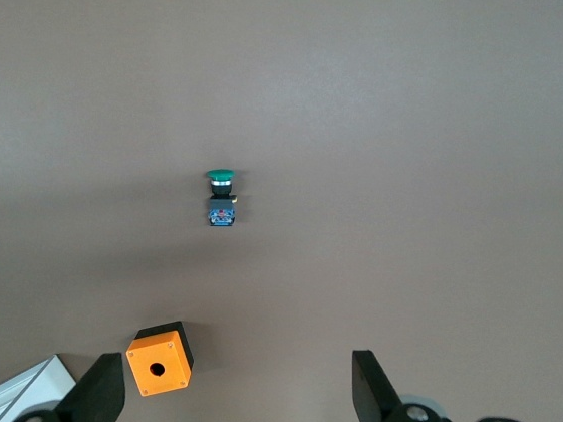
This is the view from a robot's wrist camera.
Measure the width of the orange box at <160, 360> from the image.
roughly 8.4cm

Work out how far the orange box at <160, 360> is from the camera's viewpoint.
roughly 56.5cm

